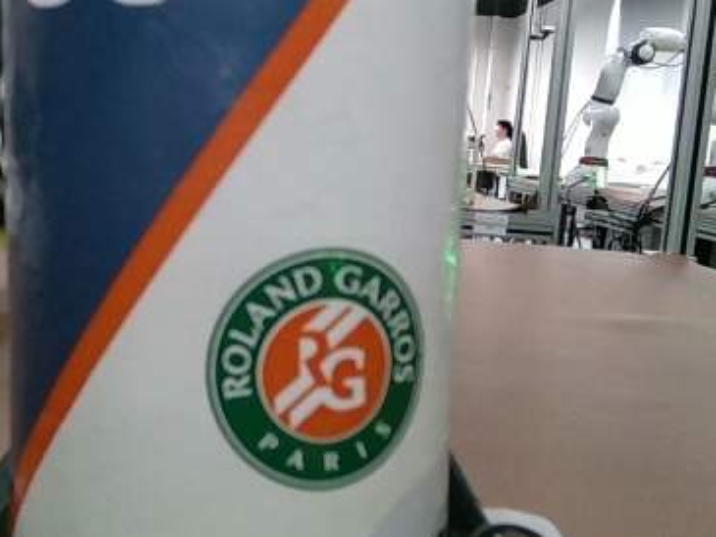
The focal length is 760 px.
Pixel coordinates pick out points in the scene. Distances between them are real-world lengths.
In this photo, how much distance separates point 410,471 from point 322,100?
49 mm

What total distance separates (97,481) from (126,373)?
0.015 metres

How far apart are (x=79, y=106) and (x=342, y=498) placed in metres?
0.056

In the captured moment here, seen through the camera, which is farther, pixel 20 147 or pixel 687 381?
pixel 687 381

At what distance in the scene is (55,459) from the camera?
0.308ft

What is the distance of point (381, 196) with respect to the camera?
0.089 meters

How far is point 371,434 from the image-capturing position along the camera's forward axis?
96mm

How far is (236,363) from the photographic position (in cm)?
8.7

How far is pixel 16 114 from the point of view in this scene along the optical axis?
0.296ft

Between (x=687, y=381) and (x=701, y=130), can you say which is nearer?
(x=687, y=381)

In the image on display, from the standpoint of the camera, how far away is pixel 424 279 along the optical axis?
0.097m

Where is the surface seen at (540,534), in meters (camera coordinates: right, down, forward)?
(0.027, 0.039, 0.121)

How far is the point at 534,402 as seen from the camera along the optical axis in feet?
1.580

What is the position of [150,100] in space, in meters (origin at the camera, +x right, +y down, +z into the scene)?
(-0.023, -0.018, 0.081)

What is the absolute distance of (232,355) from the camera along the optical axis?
0.285ft

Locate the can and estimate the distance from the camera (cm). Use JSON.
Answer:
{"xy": [240, 169], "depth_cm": 8.3}

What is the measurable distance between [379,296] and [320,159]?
0.018 m
